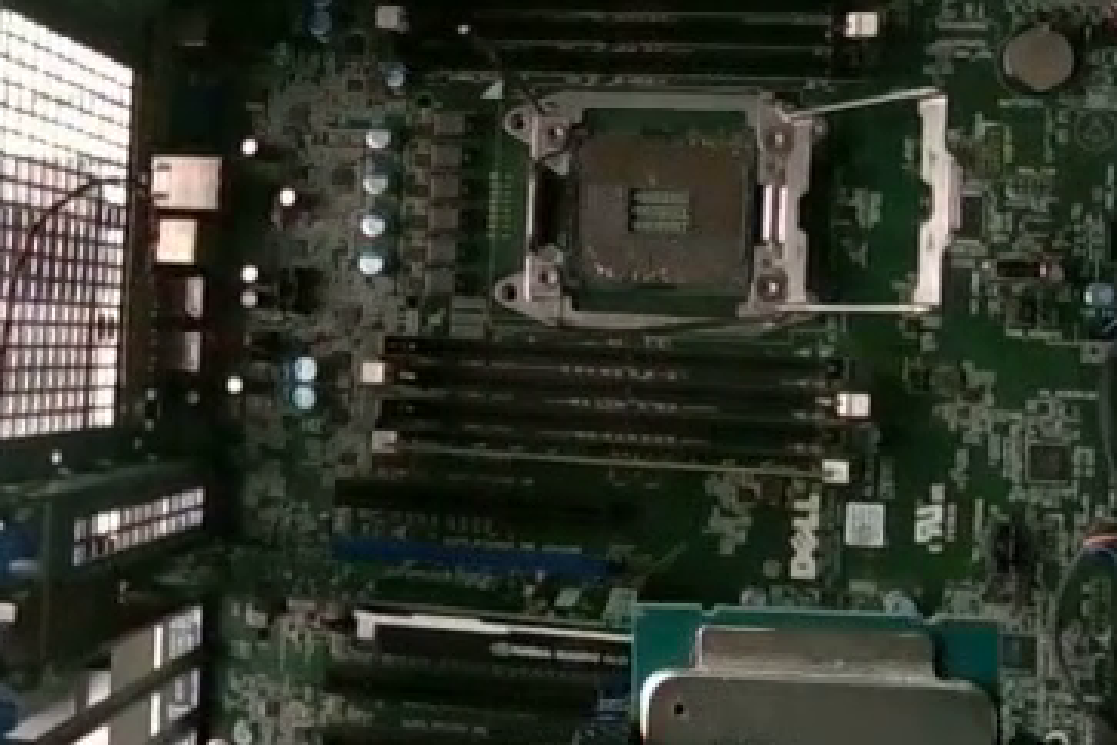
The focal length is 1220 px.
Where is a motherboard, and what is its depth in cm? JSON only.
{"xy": [663, 269], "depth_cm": 38.8}
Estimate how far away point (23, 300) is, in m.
0.325
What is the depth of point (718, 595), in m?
0.384
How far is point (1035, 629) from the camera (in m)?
0.368
